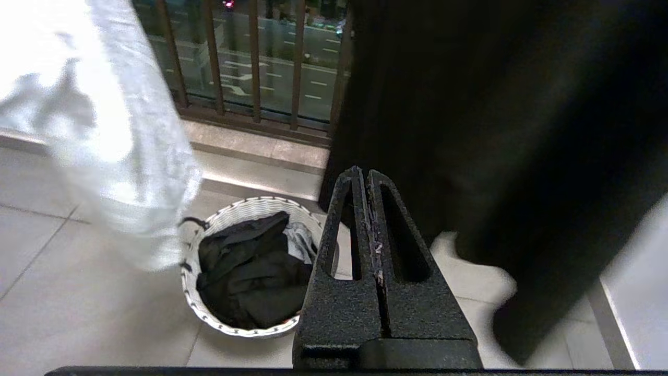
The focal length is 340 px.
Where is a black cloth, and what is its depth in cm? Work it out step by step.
Position in the image: (253, 278)
Endpoints: (201, 298), (294, 257)
Size in pixels = √((294 - 201)² + (298 - 257)²) = 102 px
True size ≈ 24.4 cm
Depth = focal length × true size / size in pixels = 340 × 24.4 / 102 = 81.3 cm
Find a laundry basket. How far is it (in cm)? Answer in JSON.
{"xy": [256, 208], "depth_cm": 94.5}
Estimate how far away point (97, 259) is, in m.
1.12
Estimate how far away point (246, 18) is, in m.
0.91
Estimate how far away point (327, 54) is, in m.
0.97
